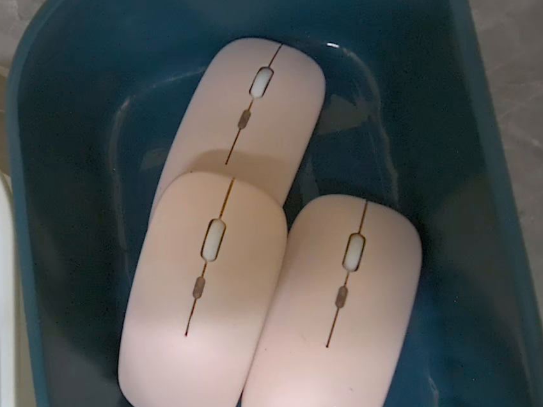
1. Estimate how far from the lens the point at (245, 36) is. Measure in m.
0.215 m or so.
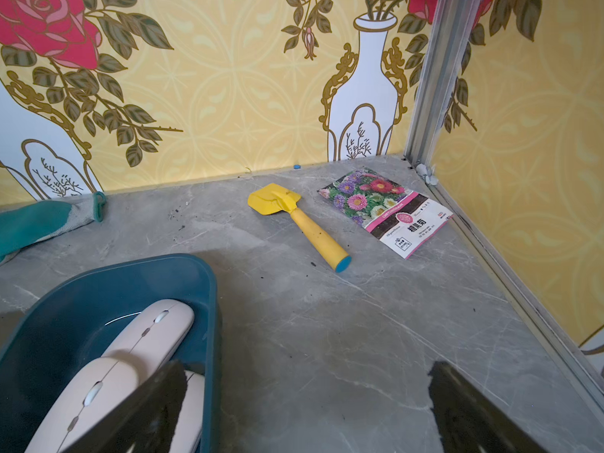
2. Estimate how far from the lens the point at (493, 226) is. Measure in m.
0.383 m or so.
